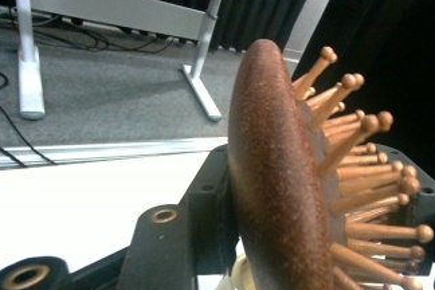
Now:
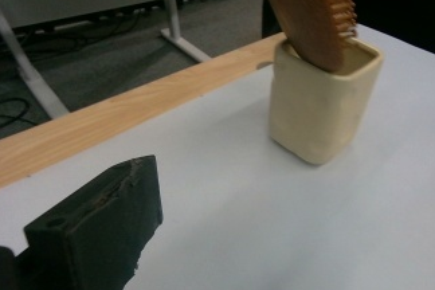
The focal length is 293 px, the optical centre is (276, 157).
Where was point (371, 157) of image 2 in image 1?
out of view
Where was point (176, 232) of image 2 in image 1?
out of view
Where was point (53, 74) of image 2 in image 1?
[53, 63]
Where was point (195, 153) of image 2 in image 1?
out of view
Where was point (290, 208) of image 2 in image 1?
out of view
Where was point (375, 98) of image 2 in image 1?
out of view
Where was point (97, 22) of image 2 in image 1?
[128, 33]
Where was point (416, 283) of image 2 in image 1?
out of view
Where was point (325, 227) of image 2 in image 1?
out of view
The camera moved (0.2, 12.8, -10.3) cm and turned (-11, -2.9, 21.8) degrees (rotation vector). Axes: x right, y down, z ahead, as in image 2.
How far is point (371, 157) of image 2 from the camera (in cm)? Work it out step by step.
Same point in image 1: out of view, so can't triangulate
Estimated depth ≈ 32.9 cm
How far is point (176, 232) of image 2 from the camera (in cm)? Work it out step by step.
Same point in image 1: out of view, so can't triangulate
Estimated depth ≈ 24.3 cm
